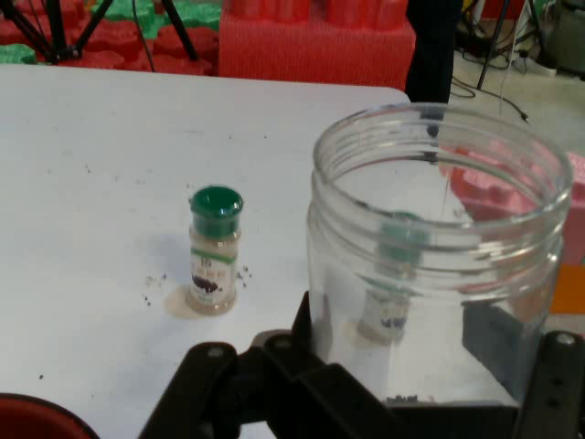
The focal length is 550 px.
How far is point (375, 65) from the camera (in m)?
0.847
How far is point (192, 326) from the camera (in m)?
0.427
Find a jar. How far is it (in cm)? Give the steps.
Pixel: (216, 205)
Endpoints: (191, 249), (237, 250)
Apparent size = sqrt((237 - 191)^2 + (250 - 249)^2) = 46 px
Physical size: about 3.3 cm
Distance = focal length * physical size / apparent size = 550 * 3.3 / 46 = 39.5 cm
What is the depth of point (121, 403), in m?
0.370
